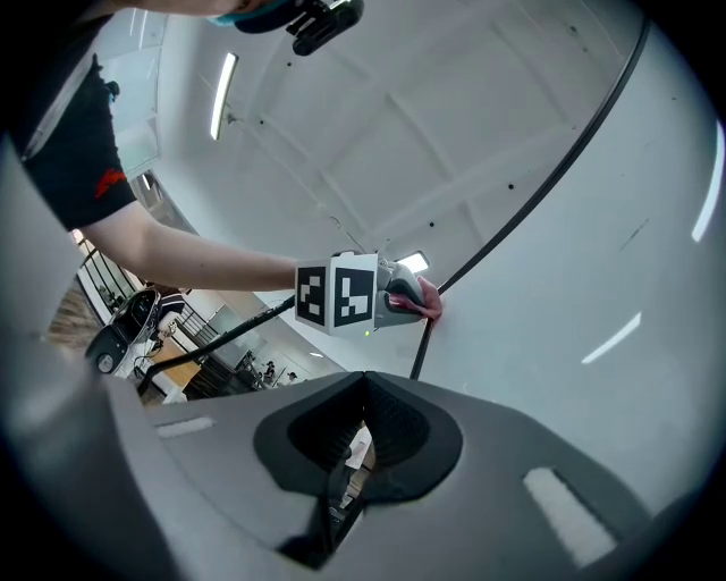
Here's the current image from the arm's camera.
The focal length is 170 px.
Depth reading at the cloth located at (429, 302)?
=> 0.27 m
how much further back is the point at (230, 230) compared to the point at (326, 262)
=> 2.54 m
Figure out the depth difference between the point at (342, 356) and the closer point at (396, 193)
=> 1.61 m
